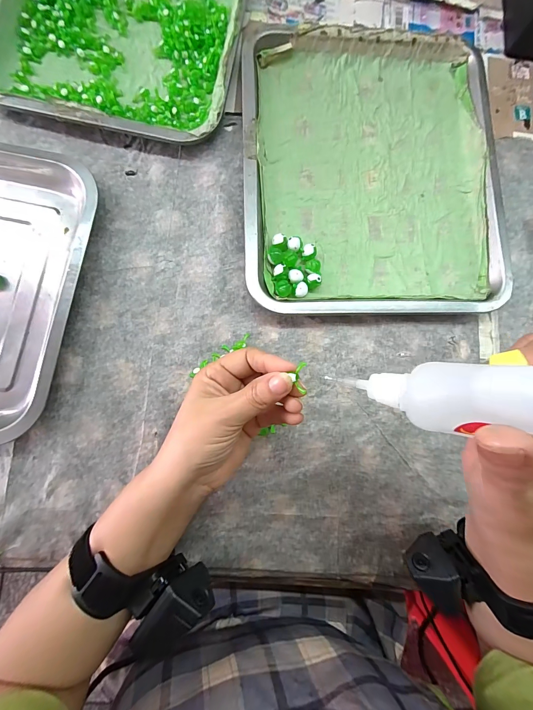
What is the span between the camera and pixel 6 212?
283mm

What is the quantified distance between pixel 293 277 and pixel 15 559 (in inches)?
13.53

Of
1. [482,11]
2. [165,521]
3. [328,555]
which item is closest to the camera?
[165,521]

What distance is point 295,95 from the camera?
327 mm

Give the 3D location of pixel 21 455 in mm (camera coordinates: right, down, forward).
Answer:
(-214, 88, 263)

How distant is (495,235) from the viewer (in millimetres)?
303

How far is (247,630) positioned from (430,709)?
5.71 inches

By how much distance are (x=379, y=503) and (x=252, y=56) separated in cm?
46.0

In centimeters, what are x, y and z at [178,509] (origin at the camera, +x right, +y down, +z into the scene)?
(-6.0, 10.6, 20.7)

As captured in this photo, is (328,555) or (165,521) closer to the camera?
(165,521)

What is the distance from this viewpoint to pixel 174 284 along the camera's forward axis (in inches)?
11.54

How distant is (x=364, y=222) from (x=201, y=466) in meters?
0.28

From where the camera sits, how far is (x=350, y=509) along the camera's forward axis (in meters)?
0.28

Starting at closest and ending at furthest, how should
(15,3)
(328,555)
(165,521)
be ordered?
(165,521)
(328,555)
(15,3)

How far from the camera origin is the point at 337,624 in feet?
1.05

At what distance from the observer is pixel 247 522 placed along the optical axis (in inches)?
10.53

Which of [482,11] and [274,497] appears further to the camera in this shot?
[482,11]

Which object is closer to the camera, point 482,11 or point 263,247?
point 263,247

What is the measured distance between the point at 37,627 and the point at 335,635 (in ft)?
0.76

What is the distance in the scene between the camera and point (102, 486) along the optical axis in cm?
26.5

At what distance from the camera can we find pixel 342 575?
269 mm

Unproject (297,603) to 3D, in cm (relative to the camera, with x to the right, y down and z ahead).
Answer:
(3.3, 26.5, 32.0)

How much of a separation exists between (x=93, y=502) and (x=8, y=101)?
382mm
